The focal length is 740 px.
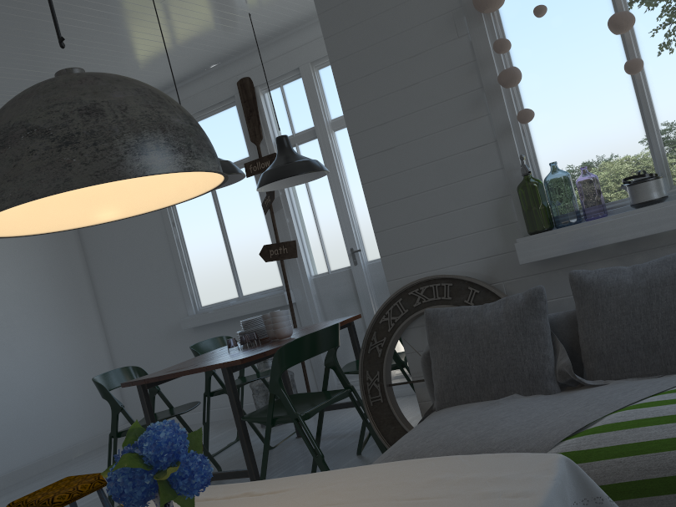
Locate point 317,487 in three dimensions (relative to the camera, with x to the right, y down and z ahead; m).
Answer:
(-0.06, 0.67, 2.12)

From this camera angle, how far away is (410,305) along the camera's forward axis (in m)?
4.25

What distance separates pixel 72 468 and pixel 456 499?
6928mm

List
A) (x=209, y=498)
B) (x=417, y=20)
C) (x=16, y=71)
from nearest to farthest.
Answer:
(x=209, y=498) → (x=417, y=20) → (x=16, y=71)

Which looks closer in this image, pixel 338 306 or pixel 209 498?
pixel 209 498

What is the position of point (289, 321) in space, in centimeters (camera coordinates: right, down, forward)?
(-34, 48, 523)

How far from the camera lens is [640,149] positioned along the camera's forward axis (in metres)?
3.65

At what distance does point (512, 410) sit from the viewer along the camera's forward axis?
10.1ft

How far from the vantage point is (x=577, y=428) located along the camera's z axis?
8.73 feet

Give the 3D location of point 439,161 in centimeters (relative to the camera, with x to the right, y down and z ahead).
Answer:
(57, -51, 413)

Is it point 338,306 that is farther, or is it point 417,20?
point 338,306

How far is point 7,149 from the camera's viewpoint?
59.9 inches

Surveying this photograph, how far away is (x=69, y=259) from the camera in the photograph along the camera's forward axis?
352 inches

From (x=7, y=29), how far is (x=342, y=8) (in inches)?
112

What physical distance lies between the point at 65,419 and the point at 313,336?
17.2 feet

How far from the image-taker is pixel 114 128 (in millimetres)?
1536

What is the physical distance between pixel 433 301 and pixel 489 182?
2.40 feet

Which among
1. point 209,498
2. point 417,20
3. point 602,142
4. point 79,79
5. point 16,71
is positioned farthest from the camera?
point 16,71

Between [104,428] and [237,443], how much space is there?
2771mm

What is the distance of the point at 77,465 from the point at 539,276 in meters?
5.84

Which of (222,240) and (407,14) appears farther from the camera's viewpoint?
(222,240)

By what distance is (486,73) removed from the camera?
3.93 m

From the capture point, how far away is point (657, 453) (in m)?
2.38
